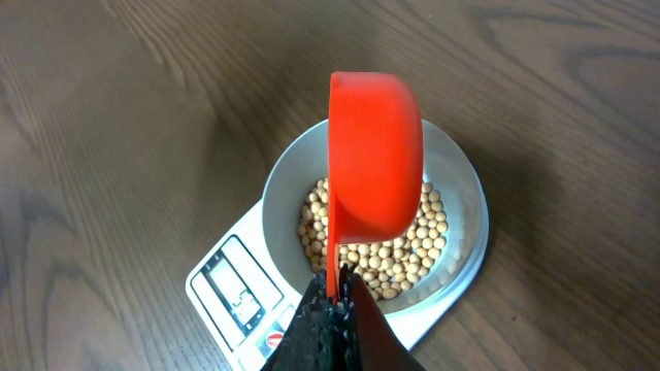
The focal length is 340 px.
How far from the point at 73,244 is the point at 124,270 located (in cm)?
7.6

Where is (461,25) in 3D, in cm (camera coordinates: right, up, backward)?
(12.9, 15.2, -31.8)

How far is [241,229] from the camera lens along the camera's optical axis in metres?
0.27

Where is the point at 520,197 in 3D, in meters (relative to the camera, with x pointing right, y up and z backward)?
(0.140, -0.010, -0.242)

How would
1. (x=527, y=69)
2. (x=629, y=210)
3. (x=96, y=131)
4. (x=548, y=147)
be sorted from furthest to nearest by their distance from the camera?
1. (x=96, y=131)
2. (x=527, y=69)
3. (x=548, y=147)
4. (x=629, y=210)

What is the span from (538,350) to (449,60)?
24.0 cm

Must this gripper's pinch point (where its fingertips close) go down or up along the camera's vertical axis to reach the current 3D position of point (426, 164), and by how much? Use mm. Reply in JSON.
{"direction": "up", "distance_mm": 47}

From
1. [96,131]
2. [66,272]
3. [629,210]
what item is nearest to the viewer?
[629,210]

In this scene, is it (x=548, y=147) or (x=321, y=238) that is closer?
(x=321, y=238)

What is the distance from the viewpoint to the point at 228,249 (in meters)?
0.26

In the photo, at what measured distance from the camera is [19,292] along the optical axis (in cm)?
32.6

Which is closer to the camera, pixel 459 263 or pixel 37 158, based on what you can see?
pixel 459 263

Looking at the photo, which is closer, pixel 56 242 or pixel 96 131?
pixel 56 242

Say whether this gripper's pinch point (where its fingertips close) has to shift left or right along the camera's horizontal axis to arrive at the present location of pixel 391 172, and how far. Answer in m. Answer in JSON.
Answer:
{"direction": "right", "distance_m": 0.018}

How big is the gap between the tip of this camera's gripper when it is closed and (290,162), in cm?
12.7

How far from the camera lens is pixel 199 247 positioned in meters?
0.29

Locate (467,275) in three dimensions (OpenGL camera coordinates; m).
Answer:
(0.087, -0.057, -0.207)

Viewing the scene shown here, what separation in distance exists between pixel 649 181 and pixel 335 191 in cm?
25.2

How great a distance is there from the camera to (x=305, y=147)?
213mm

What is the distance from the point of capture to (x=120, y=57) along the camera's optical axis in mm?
442

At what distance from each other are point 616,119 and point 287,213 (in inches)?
9.91

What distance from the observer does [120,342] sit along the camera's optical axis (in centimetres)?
27.6

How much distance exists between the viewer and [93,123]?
40.0cm

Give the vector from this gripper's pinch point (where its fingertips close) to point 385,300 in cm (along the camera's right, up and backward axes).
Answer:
(3.4, -3.3, -9.9)

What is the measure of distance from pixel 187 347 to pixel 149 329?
0.136 ft

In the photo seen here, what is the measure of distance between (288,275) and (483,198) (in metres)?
0.14

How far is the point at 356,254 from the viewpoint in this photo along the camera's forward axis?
0.20 metres
